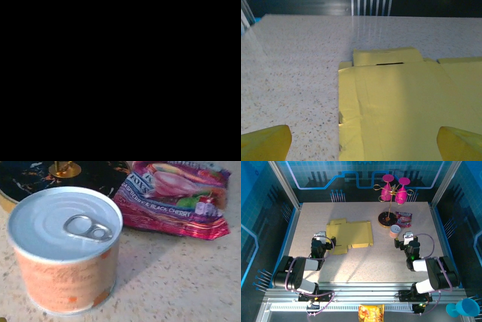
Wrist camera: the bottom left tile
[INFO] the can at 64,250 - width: 6.9 cm.
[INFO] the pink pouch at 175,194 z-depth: 25.7 cm.
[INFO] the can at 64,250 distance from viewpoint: 15.0 cm.
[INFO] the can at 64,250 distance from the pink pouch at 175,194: 14.6 cm.
